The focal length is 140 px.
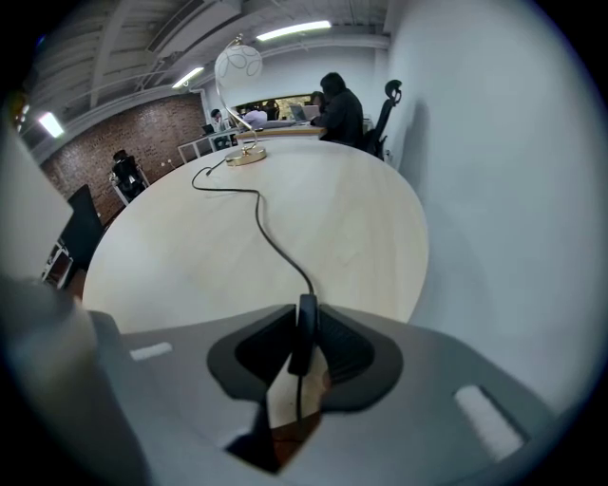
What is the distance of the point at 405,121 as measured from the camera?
995 mm

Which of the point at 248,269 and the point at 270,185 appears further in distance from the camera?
the point at 270,185

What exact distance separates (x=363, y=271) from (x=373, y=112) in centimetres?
351.4

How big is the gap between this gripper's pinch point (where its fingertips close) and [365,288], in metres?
0.071

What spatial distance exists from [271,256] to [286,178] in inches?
8.43

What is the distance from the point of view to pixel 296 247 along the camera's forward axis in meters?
0.170

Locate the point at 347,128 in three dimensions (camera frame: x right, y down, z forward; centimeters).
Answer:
(34.4, -89.4, 98.3)

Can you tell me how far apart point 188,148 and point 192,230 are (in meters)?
5.780

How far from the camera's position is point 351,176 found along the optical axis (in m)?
0.309

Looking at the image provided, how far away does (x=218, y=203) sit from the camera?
255 millimetres

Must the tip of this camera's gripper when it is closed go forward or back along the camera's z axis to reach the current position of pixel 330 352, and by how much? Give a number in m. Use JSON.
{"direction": "back", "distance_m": 0.021}

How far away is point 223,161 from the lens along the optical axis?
0.471 m

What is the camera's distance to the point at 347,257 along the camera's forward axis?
157 millimetres

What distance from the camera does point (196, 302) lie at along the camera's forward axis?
0.122m

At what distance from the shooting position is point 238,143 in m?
1.093

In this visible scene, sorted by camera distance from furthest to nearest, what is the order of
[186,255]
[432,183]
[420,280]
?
1. [432,183]
2. [186,255]
3. [420,280]

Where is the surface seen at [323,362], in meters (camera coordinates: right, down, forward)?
(0.016, 0.111, 0.103)

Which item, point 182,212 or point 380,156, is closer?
point 182,212

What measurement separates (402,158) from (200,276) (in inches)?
63.76

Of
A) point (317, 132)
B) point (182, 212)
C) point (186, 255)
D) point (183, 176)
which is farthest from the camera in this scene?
point (317, 132)

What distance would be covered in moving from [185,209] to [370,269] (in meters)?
0.357

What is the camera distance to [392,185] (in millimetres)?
278

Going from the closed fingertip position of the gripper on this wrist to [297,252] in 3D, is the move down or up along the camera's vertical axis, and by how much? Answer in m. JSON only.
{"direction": "up", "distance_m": 0.036}

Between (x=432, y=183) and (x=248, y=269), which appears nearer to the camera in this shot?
(x=248, y=269)

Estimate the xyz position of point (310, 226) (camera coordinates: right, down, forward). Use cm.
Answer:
(0.7, -1.5, 19.5)

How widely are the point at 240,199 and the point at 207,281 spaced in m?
0.170

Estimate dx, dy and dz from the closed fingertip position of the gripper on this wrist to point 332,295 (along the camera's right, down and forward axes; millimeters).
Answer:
(33, 2, 22)
